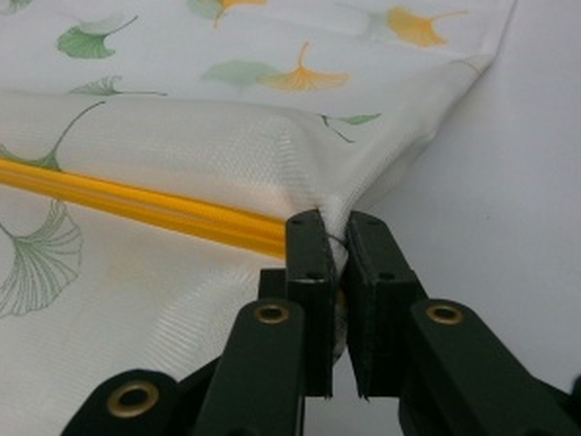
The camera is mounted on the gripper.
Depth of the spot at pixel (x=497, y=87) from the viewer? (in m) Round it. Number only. 0.25
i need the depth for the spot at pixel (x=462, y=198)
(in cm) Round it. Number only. 20
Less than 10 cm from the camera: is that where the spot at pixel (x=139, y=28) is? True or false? false
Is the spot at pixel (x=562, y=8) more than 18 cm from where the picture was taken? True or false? true
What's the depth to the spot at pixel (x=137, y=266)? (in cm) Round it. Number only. 17
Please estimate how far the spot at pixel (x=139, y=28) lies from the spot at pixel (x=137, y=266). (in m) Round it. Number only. 0.21
